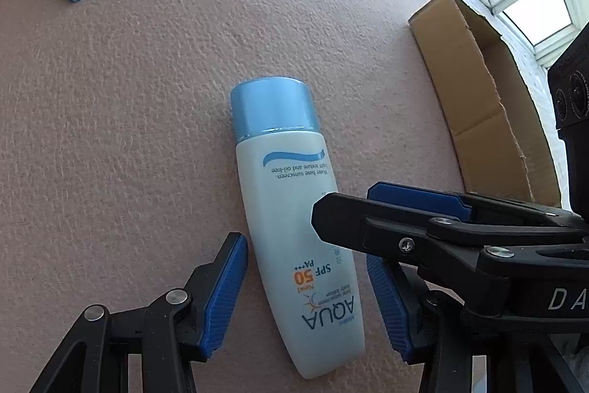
the light-blue cap near (275, 109) tip-to-tip length = 0.039 metres
depth at the light-blue cap near (275, 109) = 0.129 metres
the pink felt-covered table near (115, 122) depth value = 0.116 metres
